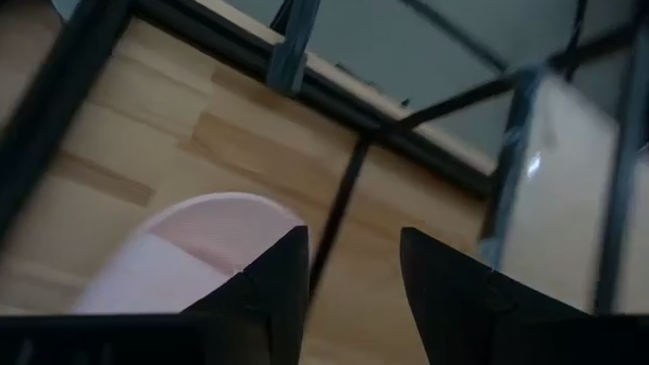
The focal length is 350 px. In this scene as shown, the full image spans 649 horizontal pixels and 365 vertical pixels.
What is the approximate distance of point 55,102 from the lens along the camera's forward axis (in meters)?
0.184

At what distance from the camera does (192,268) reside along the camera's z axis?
6.93 inches

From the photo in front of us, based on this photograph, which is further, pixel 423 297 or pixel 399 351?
pixel 399 351

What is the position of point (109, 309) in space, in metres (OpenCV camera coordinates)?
(-0.097, 0.057, 0.157)

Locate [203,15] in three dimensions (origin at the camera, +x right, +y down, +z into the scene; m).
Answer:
(-0.075, -0.104, 0.219)

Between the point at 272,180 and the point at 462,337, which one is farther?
the point at 272,180

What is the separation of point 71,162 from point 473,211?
314 mm

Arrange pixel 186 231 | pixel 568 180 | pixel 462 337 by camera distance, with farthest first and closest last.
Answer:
pixel 186 231 > pixel 568 180 > pixel 462 337

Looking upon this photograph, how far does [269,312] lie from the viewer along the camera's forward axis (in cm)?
6.0

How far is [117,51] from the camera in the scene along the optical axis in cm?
21.3

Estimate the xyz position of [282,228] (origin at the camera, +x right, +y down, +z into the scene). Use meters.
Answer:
(-0.026, 0.028, 0.217)

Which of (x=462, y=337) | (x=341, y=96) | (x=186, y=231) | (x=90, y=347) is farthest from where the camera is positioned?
(x=341, y=96)

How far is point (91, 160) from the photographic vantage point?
7.93 inches

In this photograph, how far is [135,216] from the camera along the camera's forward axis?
0.208 metres

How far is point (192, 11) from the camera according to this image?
0.710ft

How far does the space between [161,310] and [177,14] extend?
0.560 feet

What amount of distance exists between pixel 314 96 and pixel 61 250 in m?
0.178

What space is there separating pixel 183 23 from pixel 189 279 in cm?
15.4

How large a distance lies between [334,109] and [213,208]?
0.112 m

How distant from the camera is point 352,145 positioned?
27.8 centimetres

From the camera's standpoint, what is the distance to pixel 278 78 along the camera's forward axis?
0.230m

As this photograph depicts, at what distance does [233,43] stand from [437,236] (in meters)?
0.224

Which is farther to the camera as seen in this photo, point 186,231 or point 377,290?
point 377,290
